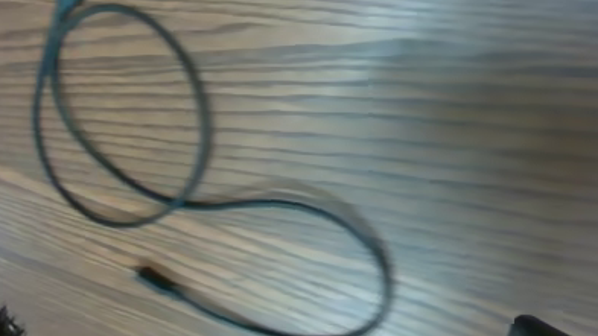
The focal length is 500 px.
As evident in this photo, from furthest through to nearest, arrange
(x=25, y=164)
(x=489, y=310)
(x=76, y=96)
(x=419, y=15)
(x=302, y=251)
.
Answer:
(x=25, y=164) > (x=76, y=96) > (x=302, y=251) > (x=489, y=310) > (x=419, y=15)

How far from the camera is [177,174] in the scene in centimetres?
29.9

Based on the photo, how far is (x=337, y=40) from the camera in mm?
242

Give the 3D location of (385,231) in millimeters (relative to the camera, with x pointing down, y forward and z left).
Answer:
(33, 263, -45)

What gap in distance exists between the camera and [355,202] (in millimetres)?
264

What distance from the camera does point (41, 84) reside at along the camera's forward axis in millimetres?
316

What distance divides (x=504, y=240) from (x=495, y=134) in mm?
52

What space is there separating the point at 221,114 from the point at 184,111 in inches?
0.96

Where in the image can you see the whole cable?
(201, 128)

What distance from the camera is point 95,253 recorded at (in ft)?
1.129

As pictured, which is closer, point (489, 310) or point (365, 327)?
point (489, 310)

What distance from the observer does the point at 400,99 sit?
0.240 metres

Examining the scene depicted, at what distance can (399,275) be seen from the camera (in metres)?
0.267

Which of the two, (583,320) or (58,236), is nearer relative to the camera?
(583,320)

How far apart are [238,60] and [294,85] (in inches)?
1.36

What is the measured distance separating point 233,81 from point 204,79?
1.8 centimetres

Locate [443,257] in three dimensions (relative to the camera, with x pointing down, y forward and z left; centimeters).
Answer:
(4.5, 25.6, -7.3)

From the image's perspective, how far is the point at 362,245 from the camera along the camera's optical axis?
0.270 metres
